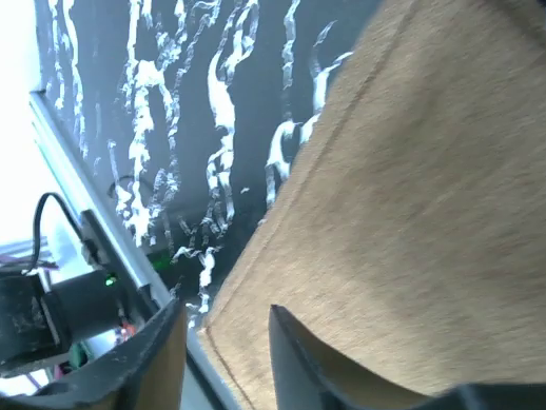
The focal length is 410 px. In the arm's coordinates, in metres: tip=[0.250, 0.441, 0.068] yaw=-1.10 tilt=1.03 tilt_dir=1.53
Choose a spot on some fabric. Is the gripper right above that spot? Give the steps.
Fabric: at (408, 241)
Spot straight below the gripper: (322, 273)
Error right in the picture: about 0.037 m
Error up in the picture: about 0.028 m
Picture right, in the arm's axes = (cos(yaw), sin(yaw)) = (cos(-1.10), sin(-1.10)) = (0.454, -0.891)
Picture up, in the arm's axes = (-sin(yaw), cos(yaw)) = (0.891, 0.454)
Move = error right * picture right + error up * picture up = 0.037 * (0.454, -0.891) + 0.028 * (0.891, 0.454) = (0.042, -0.020) m
Target = tip + move = (0.250, 0.441) + (0.042, -0.020) = (0.292, 0.421) m
Length of the move = sqrt(0.042^2 + (-0.020)^2) = 0.047 m
Lined up (within 0.02 m)? 0.047 >= 0.02, so no
